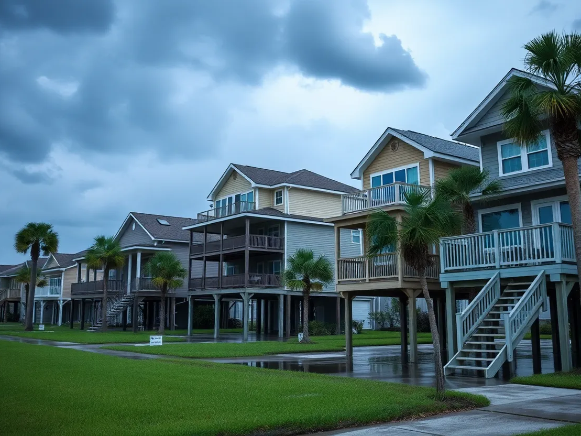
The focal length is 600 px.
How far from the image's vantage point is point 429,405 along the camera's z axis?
10.8 meters

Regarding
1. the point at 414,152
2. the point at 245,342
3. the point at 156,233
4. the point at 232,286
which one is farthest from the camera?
the point at 156,233

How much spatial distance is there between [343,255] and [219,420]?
3554 centimetres

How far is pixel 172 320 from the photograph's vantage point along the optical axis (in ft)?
163

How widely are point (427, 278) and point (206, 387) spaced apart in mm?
11312

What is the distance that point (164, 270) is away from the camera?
42826mm

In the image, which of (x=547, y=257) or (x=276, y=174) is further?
(x=276, y=174)

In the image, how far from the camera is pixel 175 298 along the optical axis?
5146 centimetres

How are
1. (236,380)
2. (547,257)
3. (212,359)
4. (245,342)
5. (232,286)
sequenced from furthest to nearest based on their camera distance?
(232,286), (245,342), (212,359), (547,257), (236,380)

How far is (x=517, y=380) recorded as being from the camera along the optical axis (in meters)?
14.8

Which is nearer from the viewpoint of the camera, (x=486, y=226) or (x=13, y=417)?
(x=13, y=417)

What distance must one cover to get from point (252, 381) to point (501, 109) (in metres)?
11.1

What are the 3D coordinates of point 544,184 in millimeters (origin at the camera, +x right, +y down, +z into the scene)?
(8615, -1148, 20289)

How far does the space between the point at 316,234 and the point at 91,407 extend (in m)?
33.7

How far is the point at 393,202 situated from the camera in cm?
2379

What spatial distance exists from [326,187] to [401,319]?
18554 mm

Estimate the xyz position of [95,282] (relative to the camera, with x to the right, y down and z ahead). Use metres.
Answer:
(-16.14, 5.36, 49.76)

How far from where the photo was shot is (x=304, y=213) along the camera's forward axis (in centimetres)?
4299

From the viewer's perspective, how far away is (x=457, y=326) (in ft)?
55.9

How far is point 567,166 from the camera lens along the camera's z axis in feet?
54.2

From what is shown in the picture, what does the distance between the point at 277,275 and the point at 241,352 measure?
15.1m

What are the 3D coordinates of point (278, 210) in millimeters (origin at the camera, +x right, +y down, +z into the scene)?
(-818, -539, 42540)

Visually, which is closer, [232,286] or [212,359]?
[212,359]
